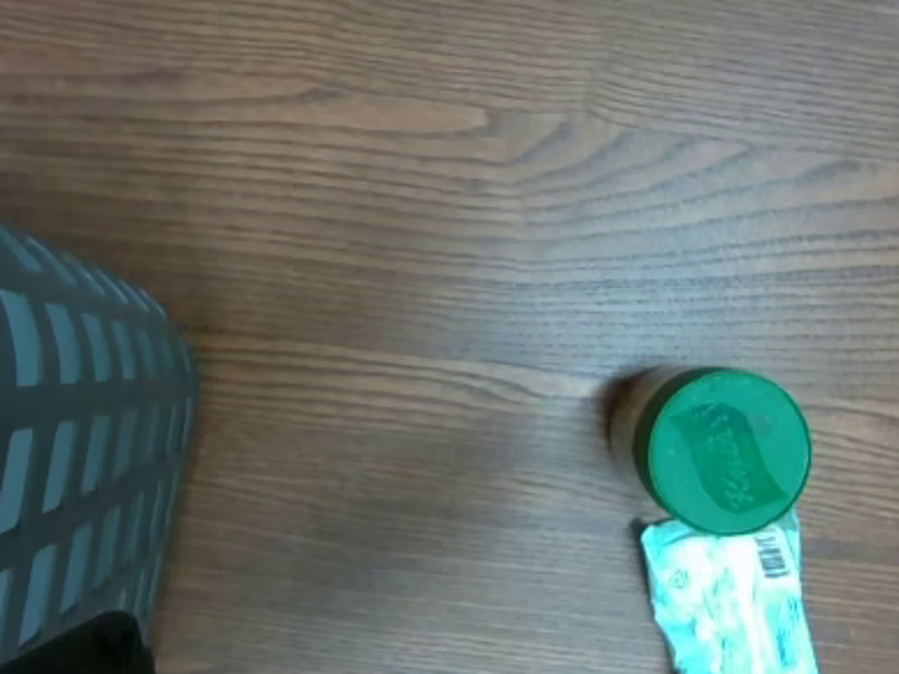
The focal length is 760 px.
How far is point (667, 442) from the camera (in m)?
0.292
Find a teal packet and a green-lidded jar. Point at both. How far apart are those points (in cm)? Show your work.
Teal packet: pixel (725, 577), depth ≈ 35.7 cm
Green-lidded jar: pixel (709, 433), depth ≈ 29.3 cm
Offset across the image ≈ 7.6 cm
Depth offset = 35.7 - 29.3 = 6.4 cm
Total distance = √(offset across the image² + depth offset²) = √(7.6² + 6.4²) = 9.9 cm
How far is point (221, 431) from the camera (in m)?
0.368
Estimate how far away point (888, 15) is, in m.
0.375
